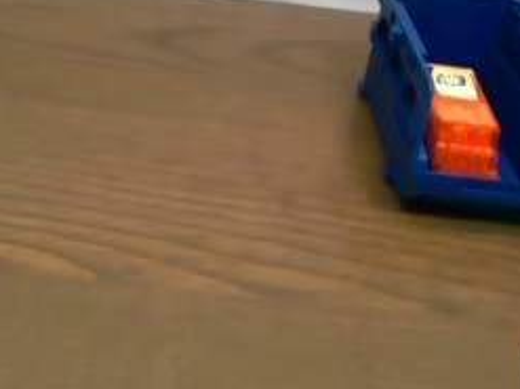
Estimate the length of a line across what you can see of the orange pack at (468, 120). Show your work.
True span ≈ 3.8 cm
Edges: (430, 120), (495, 120)
Span in the image = 495 - 430 = 65 px
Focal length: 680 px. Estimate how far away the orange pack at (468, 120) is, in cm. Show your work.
Depth = focal length * true span / span in the image = 680 * 3.8 / 65 = 39.8 cm
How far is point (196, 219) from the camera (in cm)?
36.4
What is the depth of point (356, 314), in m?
0.321
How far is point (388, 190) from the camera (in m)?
0.404
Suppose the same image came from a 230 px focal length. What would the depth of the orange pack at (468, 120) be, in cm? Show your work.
Depth = focal length * true span / span in the image = 230 * 3.8 / 65 = 13.4 cm
